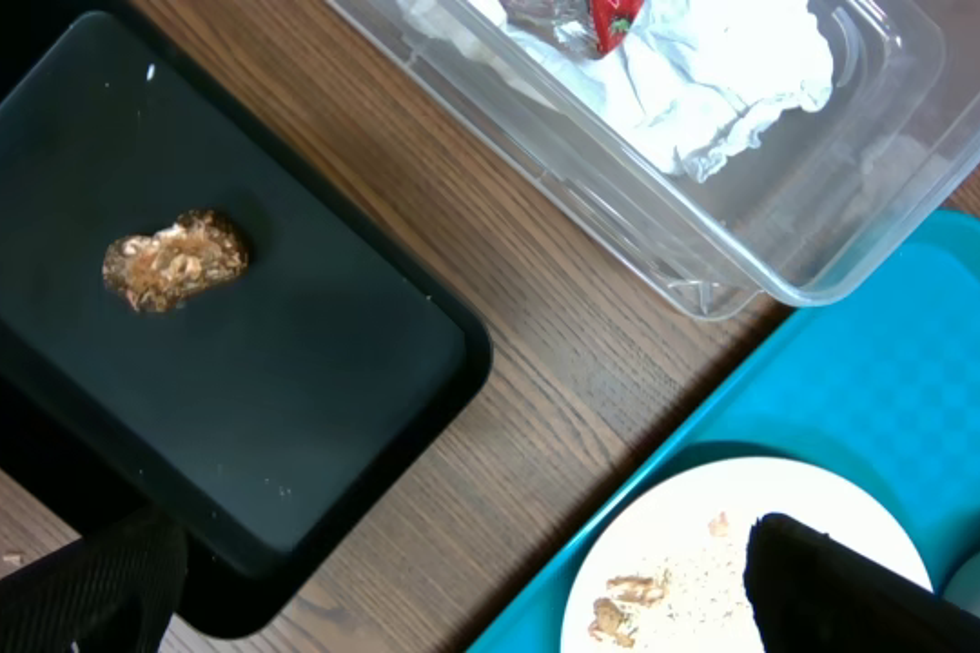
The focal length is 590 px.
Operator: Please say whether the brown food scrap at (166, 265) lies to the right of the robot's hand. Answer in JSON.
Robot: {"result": false}
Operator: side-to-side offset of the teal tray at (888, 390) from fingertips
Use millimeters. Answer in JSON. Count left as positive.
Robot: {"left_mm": -223}
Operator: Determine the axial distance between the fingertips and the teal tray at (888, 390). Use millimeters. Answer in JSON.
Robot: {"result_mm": 193}
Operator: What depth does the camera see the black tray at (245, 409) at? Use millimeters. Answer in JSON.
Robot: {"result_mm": 297}
